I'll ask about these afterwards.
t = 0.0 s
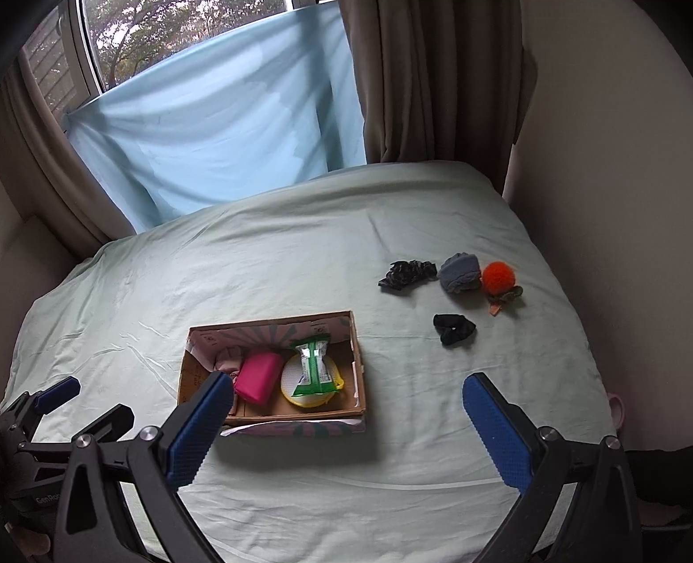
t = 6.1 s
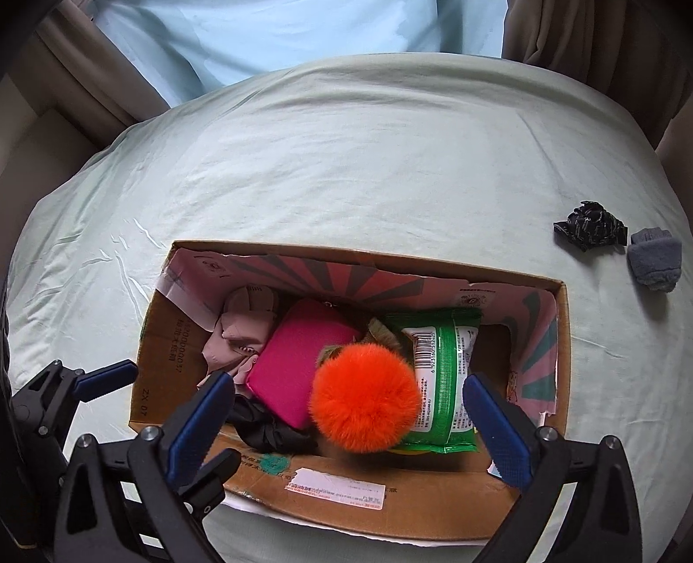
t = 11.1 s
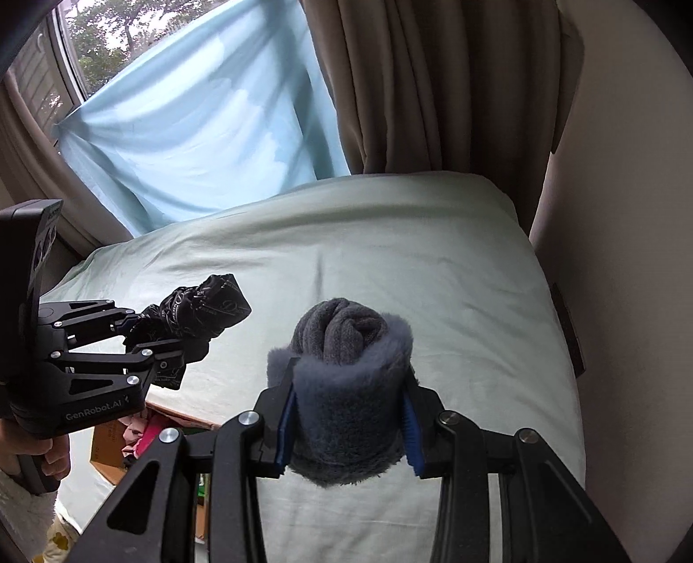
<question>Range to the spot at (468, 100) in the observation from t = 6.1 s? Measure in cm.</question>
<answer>33.7</answer>
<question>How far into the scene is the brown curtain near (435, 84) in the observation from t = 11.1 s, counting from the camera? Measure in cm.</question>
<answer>46.1</answer>
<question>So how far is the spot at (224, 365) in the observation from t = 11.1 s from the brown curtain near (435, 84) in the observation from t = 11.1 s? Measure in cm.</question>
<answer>71.0</answer>
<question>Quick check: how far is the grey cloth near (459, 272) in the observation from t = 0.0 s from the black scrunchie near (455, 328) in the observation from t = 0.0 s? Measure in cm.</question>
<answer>10.4</answer>
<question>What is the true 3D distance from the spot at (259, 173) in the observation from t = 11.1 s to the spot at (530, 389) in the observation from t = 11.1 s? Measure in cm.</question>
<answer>94.3</answer>
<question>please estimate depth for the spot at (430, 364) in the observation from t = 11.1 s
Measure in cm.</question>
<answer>35.1</answer>
